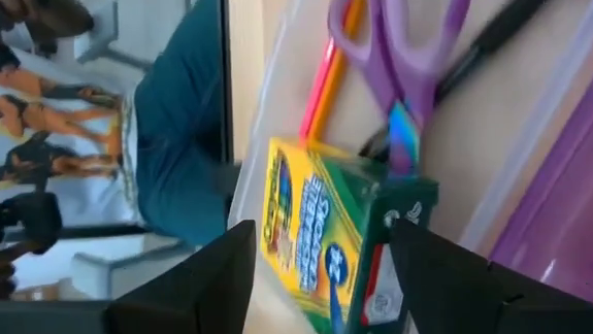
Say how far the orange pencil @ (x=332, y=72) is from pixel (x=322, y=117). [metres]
roughly 0.026 m

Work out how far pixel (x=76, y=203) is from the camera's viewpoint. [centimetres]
Estimated at 73.7 cm.

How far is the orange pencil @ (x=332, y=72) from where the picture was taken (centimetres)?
I'd say 19.5 cm.

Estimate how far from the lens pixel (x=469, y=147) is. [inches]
Around 5.5 in.

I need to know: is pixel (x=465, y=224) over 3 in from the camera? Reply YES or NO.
YES

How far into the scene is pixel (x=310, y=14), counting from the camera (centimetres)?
It's about 21.3 cm away.

